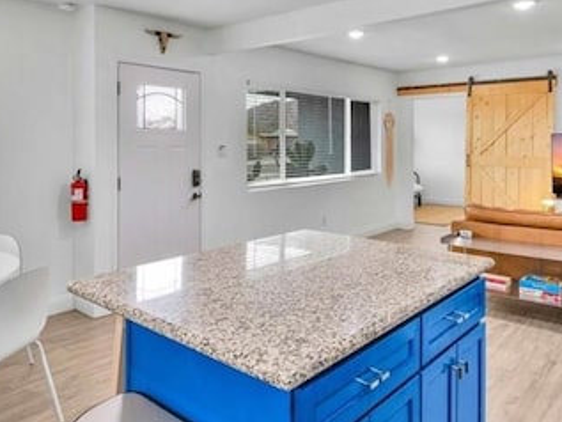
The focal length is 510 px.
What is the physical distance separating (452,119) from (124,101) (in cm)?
817

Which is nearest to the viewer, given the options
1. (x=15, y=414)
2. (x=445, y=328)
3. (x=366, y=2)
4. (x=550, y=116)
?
(x=445, y=328)

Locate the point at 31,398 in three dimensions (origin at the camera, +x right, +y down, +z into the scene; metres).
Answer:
(-1.37, 1.00, 2.78)

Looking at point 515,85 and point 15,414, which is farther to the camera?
point 515,85

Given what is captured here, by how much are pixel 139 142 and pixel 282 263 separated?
100 inches

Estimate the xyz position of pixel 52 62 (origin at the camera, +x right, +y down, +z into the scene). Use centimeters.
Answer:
(-182, -118, 376)

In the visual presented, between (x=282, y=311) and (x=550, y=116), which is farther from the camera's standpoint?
(x=550, y=116)

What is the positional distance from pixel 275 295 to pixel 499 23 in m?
4.11

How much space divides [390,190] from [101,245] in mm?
4962

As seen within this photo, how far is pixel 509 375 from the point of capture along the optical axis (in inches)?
127

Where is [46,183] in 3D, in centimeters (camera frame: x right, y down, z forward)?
(-185, -22, 385)

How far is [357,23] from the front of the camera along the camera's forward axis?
368 cm

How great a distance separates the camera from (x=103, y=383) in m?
2.98

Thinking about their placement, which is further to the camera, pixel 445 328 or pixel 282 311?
pixel 445 328

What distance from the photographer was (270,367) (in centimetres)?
114

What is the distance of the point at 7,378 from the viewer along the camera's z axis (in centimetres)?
296

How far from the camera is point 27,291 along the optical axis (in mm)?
2214

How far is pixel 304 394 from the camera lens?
1.21 metres

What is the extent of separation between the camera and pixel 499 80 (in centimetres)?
689

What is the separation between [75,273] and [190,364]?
3.04m

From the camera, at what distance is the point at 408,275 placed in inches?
74.8

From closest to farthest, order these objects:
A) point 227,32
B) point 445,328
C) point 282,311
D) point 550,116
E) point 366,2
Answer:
point 282,311 → point 445,328 → point 366,2 → point 227,32 → point 550,116

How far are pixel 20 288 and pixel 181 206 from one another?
255cm
